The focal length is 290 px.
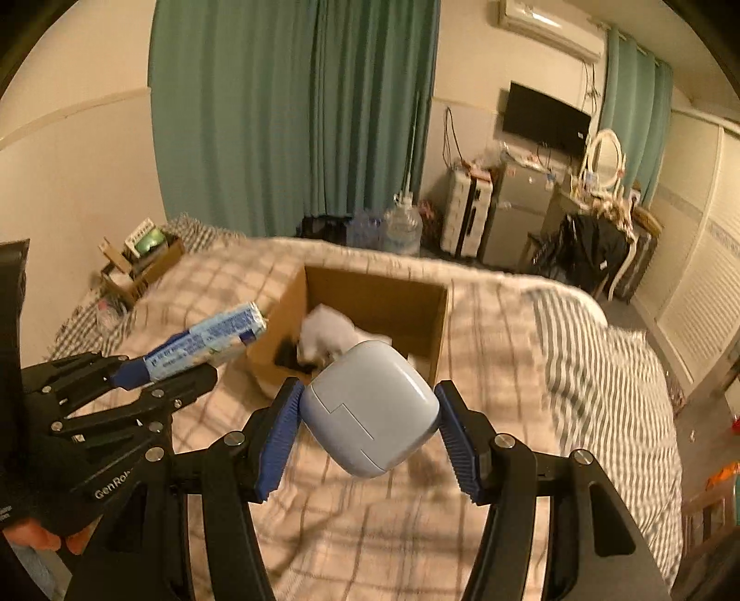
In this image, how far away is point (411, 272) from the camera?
24.20 inches

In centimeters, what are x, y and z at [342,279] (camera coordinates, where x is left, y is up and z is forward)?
(4.2, 4.6, 43.1)

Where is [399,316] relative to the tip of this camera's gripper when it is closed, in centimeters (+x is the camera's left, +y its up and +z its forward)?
(-4.6, 2.7, 32.3)

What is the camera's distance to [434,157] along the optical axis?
6.460 ft

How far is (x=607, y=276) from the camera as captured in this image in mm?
1060

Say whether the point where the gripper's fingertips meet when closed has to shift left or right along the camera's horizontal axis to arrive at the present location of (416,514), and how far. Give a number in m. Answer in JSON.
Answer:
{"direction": "right", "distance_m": 0.041}

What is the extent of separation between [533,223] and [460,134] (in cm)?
86.5

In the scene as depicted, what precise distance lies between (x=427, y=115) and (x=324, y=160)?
2.976 ft

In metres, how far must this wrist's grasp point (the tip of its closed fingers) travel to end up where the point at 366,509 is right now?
0.20

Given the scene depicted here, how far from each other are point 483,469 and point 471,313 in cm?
42.6

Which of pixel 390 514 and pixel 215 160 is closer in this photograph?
pixel 390 514

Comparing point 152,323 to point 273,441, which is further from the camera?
point 152,323

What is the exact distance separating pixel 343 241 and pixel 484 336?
179.4 cm

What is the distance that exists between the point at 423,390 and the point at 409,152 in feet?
7.66

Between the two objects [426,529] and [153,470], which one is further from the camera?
[426,529]

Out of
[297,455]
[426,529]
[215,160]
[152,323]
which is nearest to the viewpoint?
[426,529]

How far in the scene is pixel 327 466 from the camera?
0.32 m

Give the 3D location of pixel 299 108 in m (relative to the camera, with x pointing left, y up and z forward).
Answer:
(0.519, 1.482, 1.671)

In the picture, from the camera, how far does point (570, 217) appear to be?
108.7cm

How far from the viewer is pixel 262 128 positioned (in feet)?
4.25

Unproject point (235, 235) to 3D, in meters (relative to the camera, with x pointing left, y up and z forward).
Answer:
(0.368, 0.204, 0.700)

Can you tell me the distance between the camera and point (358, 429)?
96 millimetres

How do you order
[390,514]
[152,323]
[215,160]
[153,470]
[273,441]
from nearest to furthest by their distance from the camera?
1. [153,470]
2. [273,441]
3. [390,514]
4. [152,323]
5. [215,160]

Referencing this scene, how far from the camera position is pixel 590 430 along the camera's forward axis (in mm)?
296

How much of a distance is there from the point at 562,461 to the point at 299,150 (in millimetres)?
2278

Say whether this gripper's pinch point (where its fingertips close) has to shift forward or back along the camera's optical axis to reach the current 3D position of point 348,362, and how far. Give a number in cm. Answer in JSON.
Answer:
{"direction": "back", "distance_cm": 2.3}

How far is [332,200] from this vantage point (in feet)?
7.70
